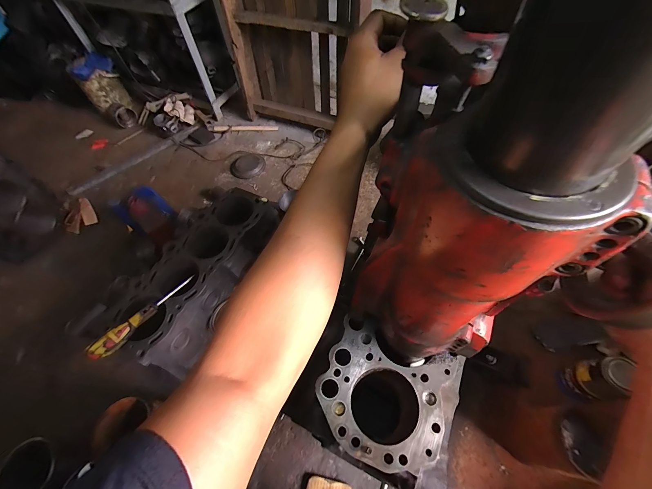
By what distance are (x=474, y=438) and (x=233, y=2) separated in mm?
1412

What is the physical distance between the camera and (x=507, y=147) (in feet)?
0.427

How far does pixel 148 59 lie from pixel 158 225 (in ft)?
2.686

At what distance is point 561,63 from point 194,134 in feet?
4.294

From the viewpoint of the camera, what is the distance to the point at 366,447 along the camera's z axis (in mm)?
373

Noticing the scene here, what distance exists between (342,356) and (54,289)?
3.482 ft

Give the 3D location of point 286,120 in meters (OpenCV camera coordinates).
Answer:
(-0.170, -0.539, 1.218)

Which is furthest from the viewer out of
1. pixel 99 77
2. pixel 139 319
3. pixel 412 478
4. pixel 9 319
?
pixel 99 77

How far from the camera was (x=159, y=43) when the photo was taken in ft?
3.682

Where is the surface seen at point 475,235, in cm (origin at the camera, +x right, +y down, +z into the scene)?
(7.7, -0.5, 14.3)

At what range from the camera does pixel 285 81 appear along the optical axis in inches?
44.47

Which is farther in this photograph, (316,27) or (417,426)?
(316,27)

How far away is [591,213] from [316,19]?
1073 millimetres

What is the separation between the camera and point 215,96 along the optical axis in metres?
1.168

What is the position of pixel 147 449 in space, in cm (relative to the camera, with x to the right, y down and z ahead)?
(-10.6, 12.2, 16.7)

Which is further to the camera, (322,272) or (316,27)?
(316,27)

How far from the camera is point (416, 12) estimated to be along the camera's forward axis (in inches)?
6.42

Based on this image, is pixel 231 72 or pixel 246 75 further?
pixel 231 72

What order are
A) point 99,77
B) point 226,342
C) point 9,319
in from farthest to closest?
point 99,77 → point 9,319 → point 226,342

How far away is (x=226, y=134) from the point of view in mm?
1196

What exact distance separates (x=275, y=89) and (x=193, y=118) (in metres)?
0.377

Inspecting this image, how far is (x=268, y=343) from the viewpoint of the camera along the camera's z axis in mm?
232

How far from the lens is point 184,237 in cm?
62.5
